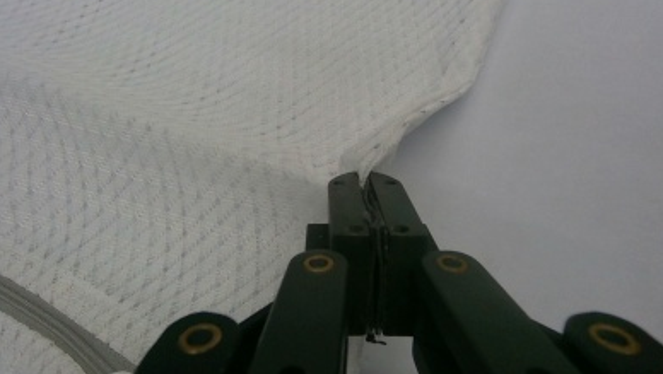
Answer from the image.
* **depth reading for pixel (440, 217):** 14 centimeters
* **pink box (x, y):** not in frame
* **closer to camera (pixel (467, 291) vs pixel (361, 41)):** pixel (467, 291)
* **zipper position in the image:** (36, 315)
